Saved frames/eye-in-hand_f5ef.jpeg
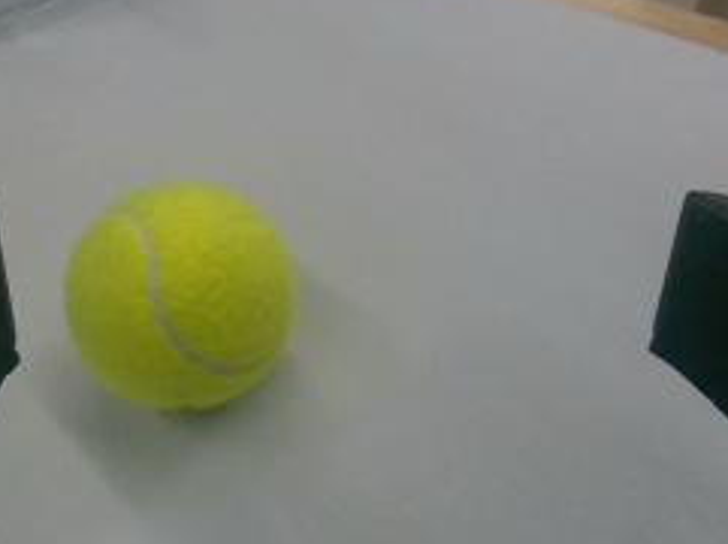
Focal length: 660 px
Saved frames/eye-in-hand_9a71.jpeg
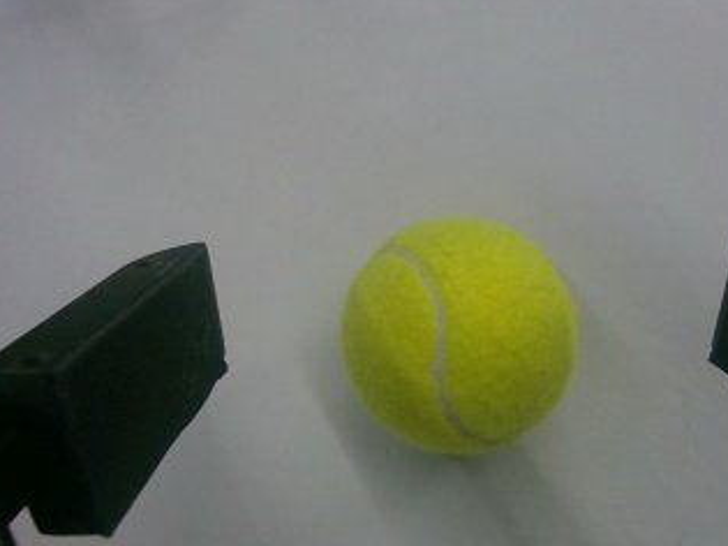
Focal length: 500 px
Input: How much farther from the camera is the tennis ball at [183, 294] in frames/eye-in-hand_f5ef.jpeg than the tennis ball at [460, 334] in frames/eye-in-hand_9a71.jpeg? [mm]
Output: 49 millimetres
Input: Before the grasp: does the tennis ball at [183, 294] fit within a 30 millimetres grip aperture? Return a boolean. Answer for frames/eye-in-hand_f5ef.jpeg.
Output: false
